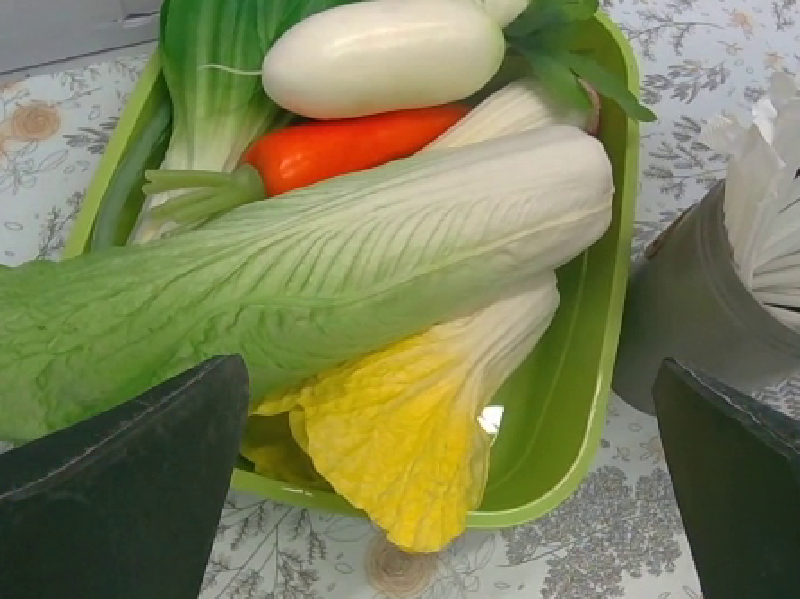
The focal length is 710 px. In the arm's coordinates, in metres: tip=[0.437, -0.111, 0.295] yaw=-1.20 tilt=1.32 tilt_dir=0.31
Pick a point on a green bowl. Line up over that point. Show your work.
Green bowl: pixel (553, 404)
Going straight down, the gripper lands at: (371, 484)
Error right in the image ≈ 0.115 m
Error up in the image ≈ 0.066 m
Image right, in the arm's axes = (cos(yaw), sin(yaw)) = (cos(-1.20), sin(-1.20)) = (0.362, -0.932)
Image up, in the arm's axes = (-sin(yaw), cos(yaw)) = (0.932, 0.362)
Move = error right · image right + error up · image up = 0.115 · (0.362, -0.932) + 0.066 · (0.932, 0.362) = (0.103, -0.083) m
Target = tip + move = (0.437, -0.111) + (0.103, -0.083) = (0.540, -0.194) m
Length of the move = √(0.103² + (-0.083)²) = 0.132 m
Lined up already (within 0.02 m)? 0.132 ≥ 0.02, so no
